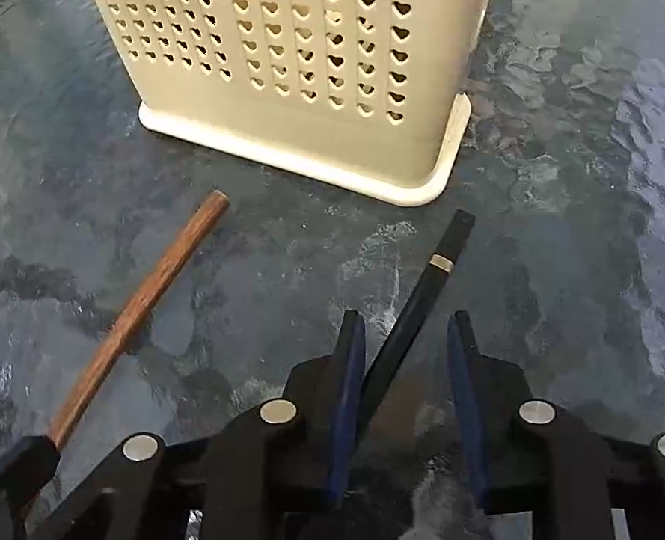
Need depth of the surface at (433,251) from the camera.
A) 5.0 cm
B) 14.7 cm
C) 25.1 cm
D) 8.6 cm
B
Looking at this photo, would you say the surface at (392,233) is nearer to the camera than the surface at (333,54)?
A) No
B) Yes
A
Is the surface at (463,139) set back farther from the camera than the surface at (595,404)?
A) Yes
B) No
A
